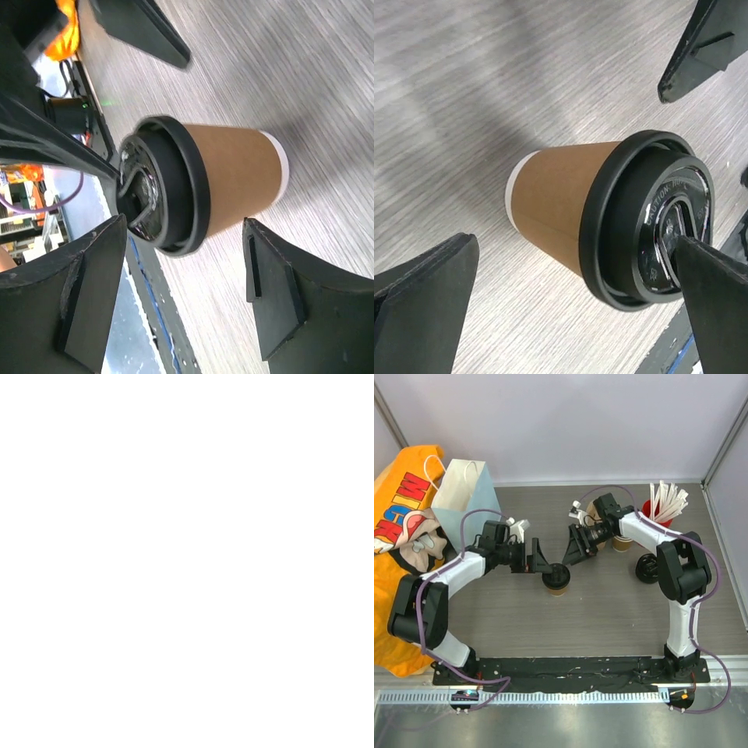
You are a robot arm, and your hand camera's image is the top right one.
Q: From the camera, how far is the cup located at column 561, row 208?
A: About 6 inches from the camera.
